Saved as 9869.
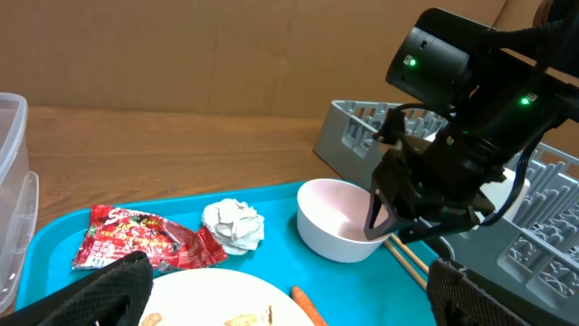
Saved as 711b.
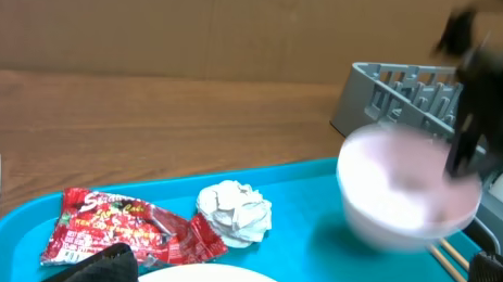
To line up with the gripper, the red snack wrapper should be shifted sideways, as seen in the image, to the right.
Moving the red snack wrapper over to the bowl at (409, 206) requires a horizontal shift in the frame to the right.
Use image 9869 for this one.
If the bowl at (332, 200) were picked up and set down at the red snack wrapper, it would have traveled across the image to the left.
